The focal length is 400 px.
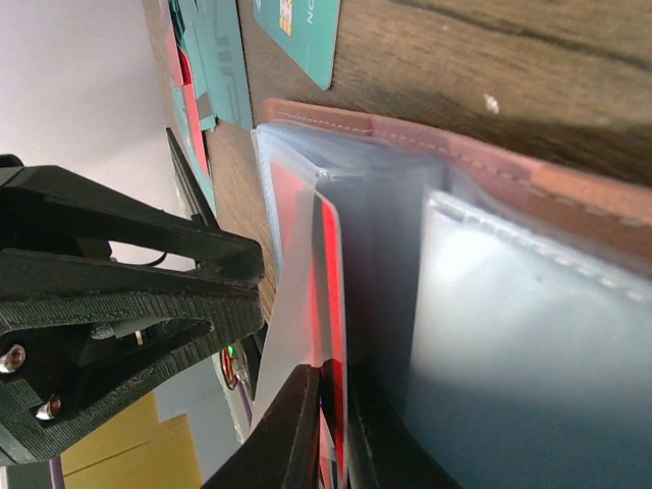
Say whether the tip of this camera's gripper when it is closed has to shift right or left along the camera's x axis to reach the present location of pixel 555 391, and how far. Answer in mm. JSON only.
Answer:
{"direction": "right", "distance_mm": 30}

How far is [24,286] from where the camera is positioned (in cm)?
8.9

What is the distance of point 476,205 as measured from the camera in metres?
0.061

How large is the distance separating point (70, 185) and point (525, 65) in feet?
0.418

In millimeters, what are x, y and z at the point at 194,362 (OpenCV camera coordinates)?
(-39, 36, 120)

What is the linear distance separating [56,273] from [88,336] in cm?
4.6

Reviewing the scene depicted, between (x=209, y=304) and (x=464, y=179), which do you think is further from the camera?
(x=209, y=304)

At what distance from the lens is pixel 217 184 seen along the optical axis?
274 millimetres

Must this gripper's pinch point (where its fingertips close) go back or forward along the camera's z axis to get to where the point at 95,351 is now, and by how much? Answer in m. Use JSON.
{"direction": "forward", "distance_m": 0.032}

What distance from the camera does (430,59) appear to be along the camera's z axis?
0.205 ft

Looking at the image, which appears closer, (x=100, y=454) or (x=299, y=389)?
(x=299, y=389)

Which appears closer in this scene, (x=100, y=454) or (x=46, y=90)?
(x=46, y=90)

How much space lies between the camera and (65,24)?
1.474ft

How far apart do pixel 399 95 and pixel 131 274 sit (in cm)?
7.9

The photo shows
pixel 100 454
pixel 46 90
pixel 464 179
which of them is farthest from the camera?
pixel 100 454

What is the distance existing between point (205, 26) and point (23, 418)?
0.168 m

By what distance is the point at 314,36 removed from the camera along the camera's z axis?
94 mm

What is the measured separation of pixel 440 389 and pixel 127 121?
1.904 feet

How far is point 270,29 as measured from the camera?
11.7 centimetres

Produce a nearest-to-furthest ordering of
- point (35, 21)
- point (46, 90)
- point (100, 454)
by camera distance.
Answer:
point (35, 21) → point (46, 90) → point (100, 454)

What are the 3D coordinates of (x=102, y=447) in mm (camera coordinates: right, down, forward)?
(-1864, 1709, 3305)

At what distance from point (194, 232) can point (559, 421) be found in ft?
0.355

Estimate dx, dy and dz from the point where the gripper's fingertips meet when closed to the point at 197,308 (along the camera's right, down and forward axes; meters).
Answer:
(-0.036, -0.017, 0.014)

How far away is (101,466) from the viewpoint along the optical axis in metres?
3.198

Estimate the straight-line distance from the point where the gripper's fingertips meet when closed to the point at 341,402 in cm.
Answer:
1.9

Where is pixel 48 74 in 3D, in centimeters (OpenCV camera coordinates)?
(-32.9, -20.2, 46.9)

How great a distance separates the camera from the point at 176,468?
3.173 meters
